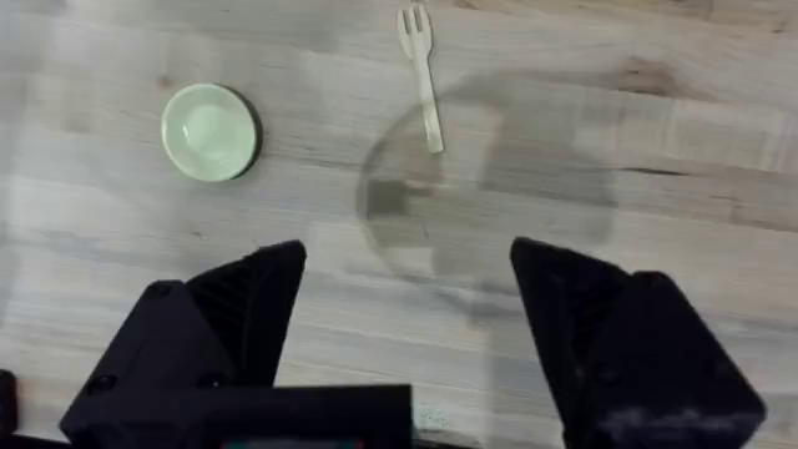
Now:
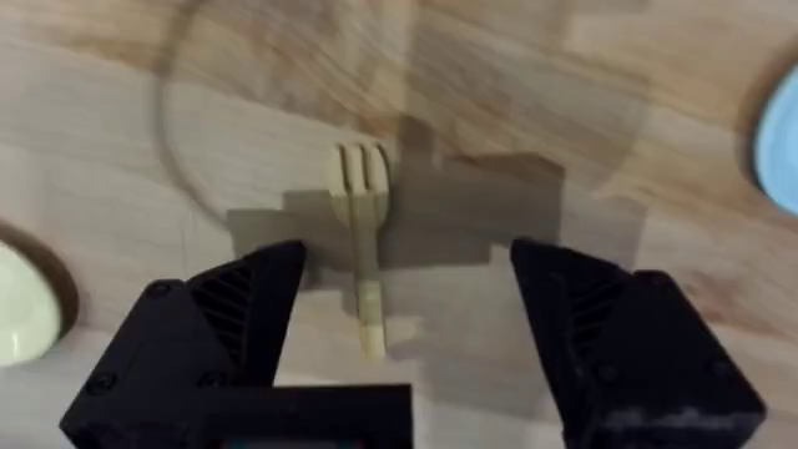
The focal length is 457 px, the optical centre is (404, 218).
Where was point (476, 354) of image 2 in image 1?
[504, 146]
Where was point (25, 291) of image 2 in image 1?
[239, 127]
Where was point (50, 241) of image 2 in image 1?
[252, 98]
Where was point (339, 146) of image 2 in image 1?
[401, 11]
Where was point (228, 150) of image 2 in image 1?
[344, 25]
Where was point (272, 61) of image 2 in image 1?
out of view
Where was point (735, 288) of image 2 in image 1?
[666, 67]
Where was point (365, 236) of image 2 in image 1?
[421, 61]
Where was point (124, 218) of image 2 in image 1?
[291, 76]
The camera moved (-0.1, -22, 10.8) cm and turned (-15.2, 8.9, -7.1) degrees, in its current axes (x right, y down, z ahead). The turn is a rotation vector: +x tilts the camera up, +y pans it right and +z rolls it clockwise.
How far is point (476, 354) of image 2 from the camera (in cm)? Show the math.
Match in image 1: (504, 146)
Lens distortion: small
Corrected for the turn = (504, 146) rotated by (15.2, -8.9, 7.1) degrees = (452, 26)
Parallax in y = 26 − 354 = -328 px
Pixels from centre = 26 − 218 = -192 px
Depth = (focal length × move down − pixels from centre × move ahead) ÷ parallax = (457 × (-22) − (-192) × 10.8) ÷ (-328) = (-10054 − (-2073.6)) ÷ (-328) = -7980.4 ÷ (-328) = 24.3 cm
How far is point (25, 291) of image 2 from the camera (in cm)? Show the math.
Match in image 1: (239, 127)
Lens distortion: small
Corrected for the turn = (239, 127) rotated by (15.2, -8.9, 7.1) degrees = (153, -52)
Parallax in y = -52 − 291 = -343 px
Pixels from centre = -52 − 218 = -270 px
Depth = (focal length × move down − pixels from centre × move ahead) ÷ parallax = (457 × (-22) − (-270) × 10.8) ÷ (-343) = (-10054 − (-2916)) ÷ (-343) = -7138 ÷ (-343) = 20.8 cm
